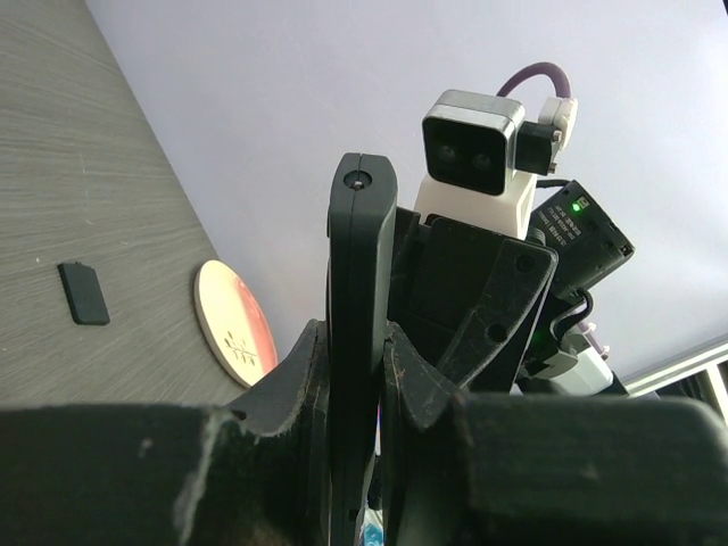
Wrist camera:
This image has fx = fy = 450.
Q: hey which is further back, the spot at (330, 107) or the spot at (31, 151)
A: the spot at (330, 107)
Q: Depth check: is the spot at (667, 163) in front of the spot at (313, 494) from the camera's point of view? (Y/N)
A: N
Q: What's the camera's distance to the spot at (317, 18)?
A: It's about 71.2 cm away.
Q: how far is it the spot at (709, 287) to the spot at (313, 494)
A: Roughly 95.7 cm in a straight line.
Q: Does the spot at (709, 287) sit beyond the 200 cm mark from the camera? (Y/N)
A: N
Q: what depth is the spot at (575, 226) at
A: Around 25.2 cm.
